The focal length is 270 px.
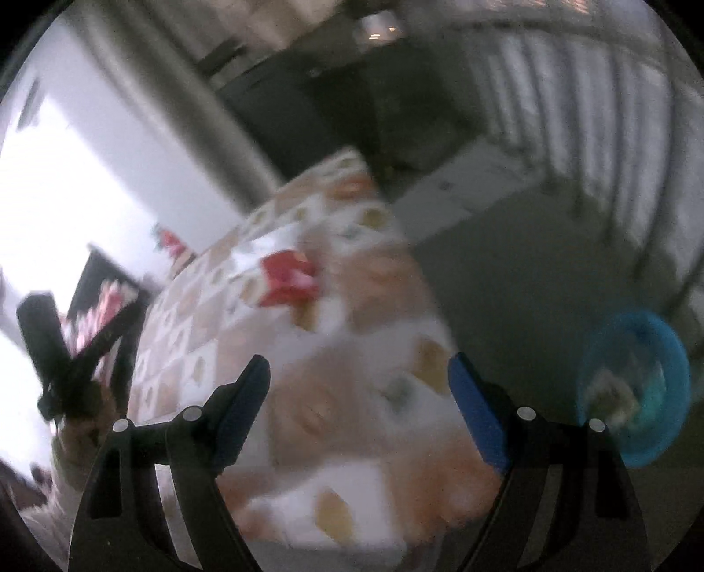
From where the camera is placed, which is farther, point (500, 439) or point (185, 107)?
point (185, 107)

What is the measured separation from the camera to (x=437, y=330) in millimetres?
214

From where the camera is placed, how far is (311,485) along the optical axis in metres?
0.182

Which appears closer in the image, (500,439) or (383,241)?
(500,439)

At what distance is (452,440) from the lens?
6.24 inches

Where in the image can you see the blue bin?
[637, 391]

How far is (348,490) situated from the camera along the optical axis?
167mm

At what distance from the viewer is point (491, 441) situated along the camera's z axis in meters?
0.068

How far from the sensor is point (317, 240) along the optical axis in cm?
36.4

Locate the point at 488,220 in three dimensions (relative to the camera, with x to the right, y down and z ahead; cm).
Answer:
(42.1, -21.8, 78.0)

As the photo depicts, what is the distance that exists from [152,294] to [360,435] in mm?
2397

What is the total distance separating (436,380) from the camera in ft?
0.622

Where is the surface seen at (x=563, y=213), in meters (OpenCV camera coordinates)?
(0.645, -0.236, 0.646)

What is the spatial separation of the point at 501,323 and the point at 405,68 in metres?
1.254

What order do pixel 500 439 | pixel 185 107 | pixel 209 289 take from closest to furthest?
pixel 500 439 → pixel 209 289 → pixel 185 107

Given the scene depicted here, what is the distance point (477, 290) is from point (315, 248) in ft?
1.633

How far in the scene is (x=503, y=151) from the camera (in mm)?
920

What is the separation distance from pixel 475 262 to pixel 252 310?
618mm
